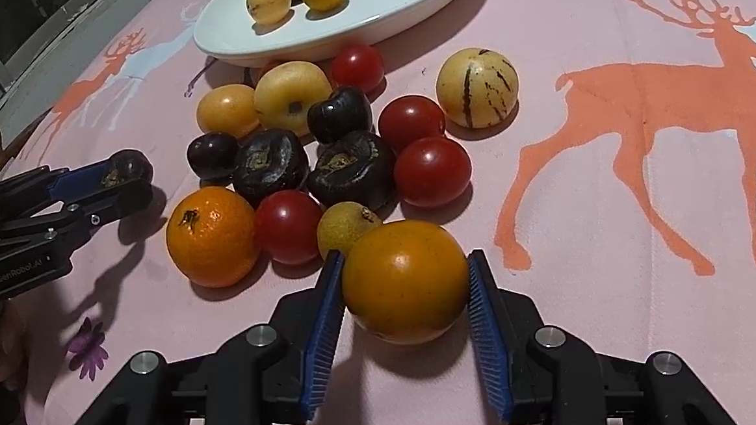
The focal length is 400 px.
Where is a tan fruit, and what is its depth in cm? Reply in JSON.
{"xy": [478, 82], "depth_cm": 17.6}
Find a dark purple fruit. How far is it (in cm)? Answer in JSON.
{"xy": [211, 153], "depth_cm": 19.7}
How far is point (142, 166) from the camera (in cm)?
19.5
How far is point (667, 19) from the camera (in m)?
0.219
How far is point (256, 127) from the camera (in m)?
0.225
